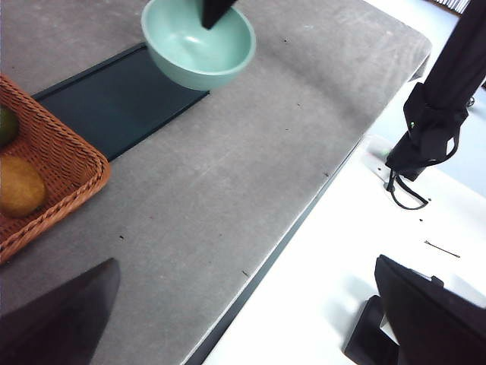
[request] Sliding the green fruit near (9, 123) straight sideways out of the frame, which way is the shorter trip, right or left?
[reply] left
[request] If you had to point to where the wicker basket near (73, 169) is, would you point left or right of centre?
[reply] left
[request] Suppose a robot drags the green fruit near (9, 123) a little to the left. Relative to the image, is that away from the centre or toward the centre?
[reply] away from the centre
